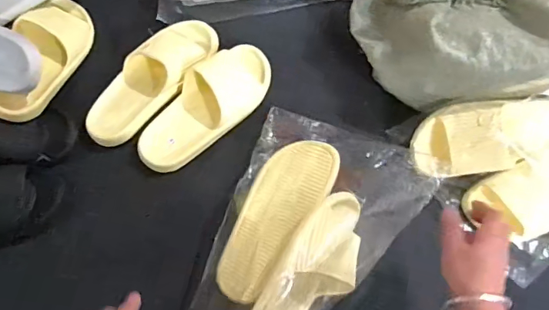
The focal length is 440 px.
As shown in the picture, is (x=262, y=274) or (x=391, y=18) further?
(x=391, y=18)

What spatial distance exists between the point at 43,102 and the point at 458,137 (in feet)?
2.098

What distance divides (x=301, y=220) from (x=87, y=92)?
410 mm

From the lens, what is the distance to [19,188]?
67.6 centimetres

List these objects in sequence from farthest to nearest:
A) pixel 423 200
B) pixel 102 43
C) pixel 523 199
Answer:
pixel 102 43, pixel 523 199, pixel 423 200

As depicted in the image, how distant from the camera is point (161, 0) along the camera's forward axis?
81.4cm

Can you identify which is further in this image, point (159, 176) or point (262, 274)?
point (159, 176)

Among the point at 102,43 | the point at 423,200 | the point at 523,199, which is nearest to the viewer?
the point at 423,200

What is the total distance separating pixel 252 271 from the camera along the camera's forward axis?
612mm

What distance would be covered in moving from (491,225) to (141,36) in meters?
0.624

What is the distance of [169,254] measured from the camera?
662mm

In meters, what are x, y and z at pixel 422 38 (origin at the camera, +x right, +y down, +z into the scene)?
(0.213, -0.169, 0.667)

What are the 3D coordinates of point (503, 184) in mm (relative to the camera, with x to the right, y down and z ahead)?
(338, 45, 680)

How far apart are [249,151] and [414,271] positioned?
0.308 metres

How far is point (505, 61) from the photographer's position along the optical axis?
24.58 inches

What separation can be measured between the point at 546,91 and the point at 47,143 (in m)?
0.724

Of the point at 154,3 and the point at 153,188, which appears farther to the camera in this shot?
the point at 154,3

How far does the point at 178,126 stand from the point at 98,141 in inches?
5.01

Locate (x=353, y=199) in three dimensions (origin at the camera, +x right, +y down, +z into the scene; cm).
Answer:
(10.9, 6.2, 62.0)

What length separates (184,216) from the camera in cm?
68.2

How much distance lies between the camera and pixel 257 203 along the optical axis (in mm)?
639

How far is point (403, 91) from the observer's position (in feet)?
2.295

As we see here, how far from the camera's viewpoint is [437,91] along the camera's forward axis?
676 millimetres
